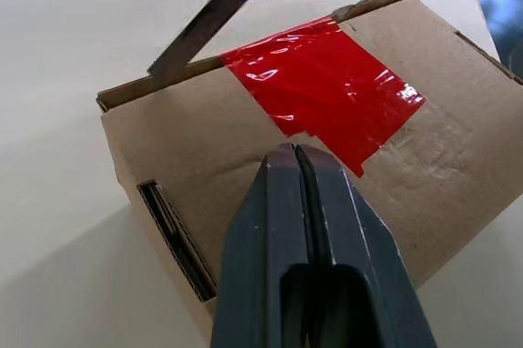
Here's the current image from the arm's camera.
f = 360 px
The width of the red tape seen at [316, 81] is 0.062 meters.
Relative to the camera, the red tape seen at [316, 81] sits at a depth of 0.134 meters.
